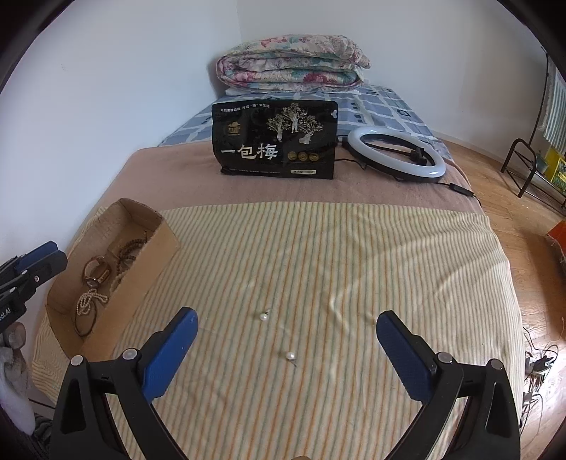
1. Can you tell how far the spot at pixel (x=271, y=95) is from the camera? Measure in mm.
867 millimetres
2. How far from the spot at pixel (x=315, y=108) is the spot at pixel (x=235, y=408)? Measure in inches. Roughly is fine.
17 inches
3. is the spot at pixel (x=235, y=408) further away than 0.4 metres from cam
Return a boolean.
false
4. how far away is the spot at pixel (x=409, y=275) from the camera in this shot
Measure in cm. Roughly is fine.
26 centimetres
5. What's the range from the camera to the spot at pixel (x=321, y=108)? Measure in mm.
311 millimetres
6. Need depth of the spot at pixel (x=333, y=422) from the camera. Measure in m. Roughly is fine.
0.17 metres
